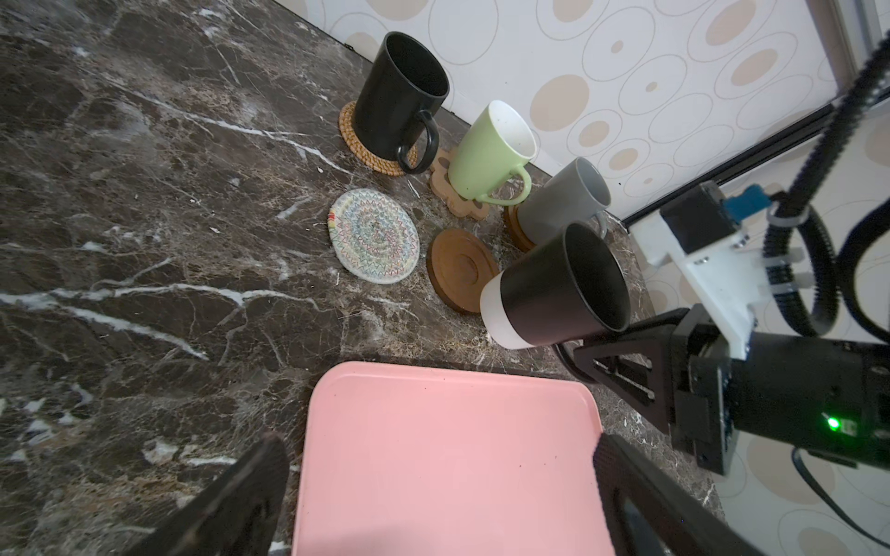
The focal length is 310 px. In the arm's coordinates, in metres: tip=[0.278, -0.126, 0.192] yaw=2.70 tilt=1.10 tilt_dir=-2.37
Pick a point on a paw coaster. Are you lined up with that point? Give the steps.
Paw coaster: pixel (441, 177)
Going straight down, the gripper lands at: (298, 466)
Gap right in the image ≈ 0.121 m
Gap up in the image ≈ 0.333 m
Image right, in the arm's axes = (cos(yaw), sin(yaw)) = (cos(2.70), sin(2.70)) = (-0.904, 0.427)
Image up, in the arm's axes = (-sin(yaw), cos(yaw)) = (-0.427, -0.904)
Move = gap right × image right + gap up × image up = 0.121 × (-0.904, 0.427) + 0.333 × (-0.427, -0.904) = (-0.252, -0.249) m
Goal = tip + move = (0.278, -0.126) + (-0.252, -0.249) = (0.026, -0.375) m
Length of the move = √((-0.252)² + (-0.249)²) = 0.354 m
Lined up (within 0.02 m)? 0.354 ≥ 0.02, so no
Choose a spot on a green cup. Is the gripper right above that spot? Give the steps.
Green cup: pixel (492, 149)
Going straight down, the gripper lands at: (298, 466)
Gap right in the image ≈ 0.137 m
Gap up in the image ≈ 0.310 m
Image right, in the arm's axes = (cos(yaw), sin(yaw)) = (cos(2.70), sin(2.70)) = (-0.904, 0.427)
Image up, in the arm's axes = (-sin(yaw), cos(yaw)) = (-0.427, -0.904)
Move = gap right × image right + gap up × image up = 0.137 × (-0.904, 0.427) + 0.310 × (-0.427, -0.904) = (-0.256, -0.222) m
Goal = tip + move = (0.278, -0.126) + (-0.256, -0.222) = (0.022, -0.348) m
Length of the move = √((-0.256)² + (-0.222)²) = 0.339 m
Lined up (within 0.02 m)? 0.339 ≥ 0.02, so no
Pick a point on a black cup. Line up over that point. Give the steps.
Black cup: pixel (555, 288)
Going straight down, the gripper lands at: (298, 466)
Gap right in the image ≈ 0.123 m
Gap up in the image ≈ 0.103 m
Image right, in the arm's axes = (cos(yaw), sin(yaw)) = (cos(2.70), sin(2.70)) = (-0.904, 0.427)
Image up, in the arm's axes = (-sin(yaw), cos(yaw)) = (-0.427, -0.904)
Move = gap right × image right + gap up × image up = 0.123 × (-0.904, 0.427) + 0.103 × (-0.427, -0.904) = (-0.155, -0.041) m
Goal = tip + move = (0.278, -0.126) + (-0.155, -0.041) = (0.123, -0.167) m
Length of the move = √((-0.155)² + (-0.041)²) = 0.160 m
Already lined up (within 0.02 m)? 0.160 ≥ 0.02, so no
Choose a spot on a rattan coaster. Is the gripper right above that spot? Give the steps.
Rattan coaster: pixel (349, 133)
Going straight down, the gripper lands at: (298, 466)
Gap right in the image ≈ -0.010 m (as if seen from straight overhead; perspective puts the point's pixel right of the landing spot)
Gap up in the image ≈ 0.325 m
Image right, in the arm's axes = (cos(yaw), sin(yaw)) = (cos(2.70), sin(2.70)) = (-0.904, 0.427)
Image up, in the arm's axes = (-sin(yaw), cos(yaw)) = (-0.427, -0.904)
Move = gap right × image right + gap up × image up = -0.010 × (-0.904, 0.427) + 0.325 × (-0.427, -0.904) = (-0.130, -0.298) m
Goal = tip + move = (0.278, -0.126) + (-0.130, -0.298) = (0.148, -0.424) m
Length of the move = √((-0.130)² + (-0.298)²) = 0.325 m
Lined up (within 0.02 m)? 0.325 ≥ 0.02, so no
